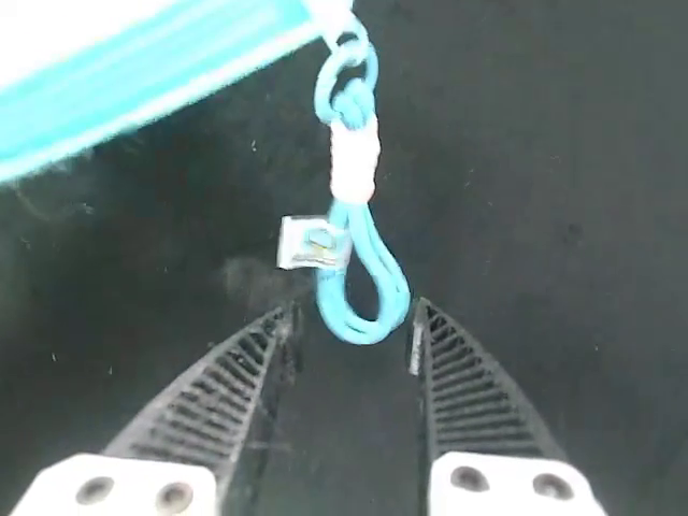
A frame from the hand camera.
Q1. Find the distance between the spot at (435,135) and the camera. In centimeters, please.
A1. 28.5 cm

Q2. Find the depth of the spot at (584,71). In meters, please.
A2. 0.304 m

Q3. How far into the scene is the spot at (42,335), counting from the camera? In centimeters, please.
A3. 23.9 cm

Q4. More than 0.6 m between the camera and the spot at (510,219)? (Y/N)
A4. N

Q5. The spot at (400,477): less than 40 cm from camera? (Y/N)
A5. Y

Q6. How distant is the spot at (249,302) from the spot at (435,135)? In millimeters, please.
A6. 143 mm

